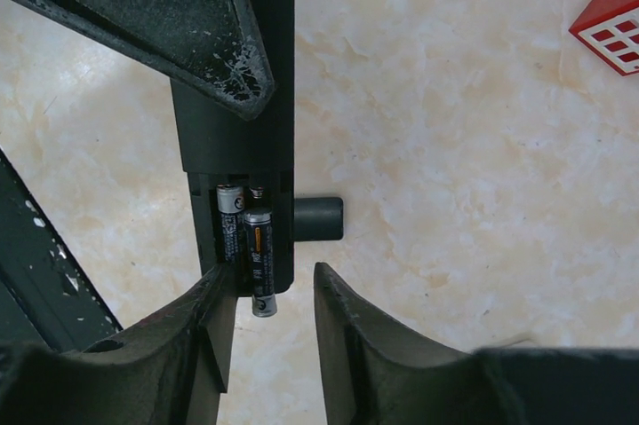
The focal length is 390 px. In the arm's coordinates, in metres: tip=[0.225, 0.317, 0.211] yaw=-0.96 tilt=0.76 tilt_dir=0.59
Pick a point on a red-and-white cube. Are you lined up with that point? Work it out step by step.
Red-and-white cube: pixel (615, 27)
Where the gripper would land if lowered straight down: (271, 268)
Gap right in the picture ≈ 0.257 m
Gap up in the picture ≈ 0.147 m
Picture right, in the arm's axes = (cos(yaw), sin(yaw)) = (cos(-0.96), sin(-0.96)) = (0.574, -0.819)
Picture up, in the arm's axes = (-sin(yaw), cos(yaw)) = (0.819, 0.574)
Move = gap right × picture right + gap up × picture up = 0.257 × (0.574, -0.819) + 0.147 × (0.819, 0.574) = (0.268, -0.126) m
Goal = tip + move = (0.225, 0.317) + (0.268, -0.126) = (0.493, 0.191) m
Distance to move = √(0.268² + (-0.126)²) = 0.296 m
Lined up (within 0.02 m)? 0.296 ≥ 0.02, so no
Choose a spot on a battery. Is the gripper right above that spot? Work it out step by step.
Battery: pixel (259, 215)
Where the gripper would land if lowered straight down: (271, 268)
Gap right in the picture ≈ -0.005 m
Gap up in the picture ≈ 0.021 m
Picture right, in the arm's axes = (cos(yaw), sin(yaw)) = (cos(-0.96), sin(-0.96)) = (0.574, -0.819)
Picture up, in the arm's axes = (-sin(yaw), cos(yaw)) = (0.819, 0.574)
Move = gap right × picture right + gap up × picture up = -0.005 × (0.574, -0.819) + 0.021 × (0.819, 0.574) = (0.014, 0.016) m
Goal = tip + move = (0.225, 0.317) + (0.014, 0.016) = (0.239, 0.333) m
Distance to move = √(0.014² + 0.016²) = 0.021 m
Lined up (within 0.02 m)? 0.021 ≥ 0.02, so no
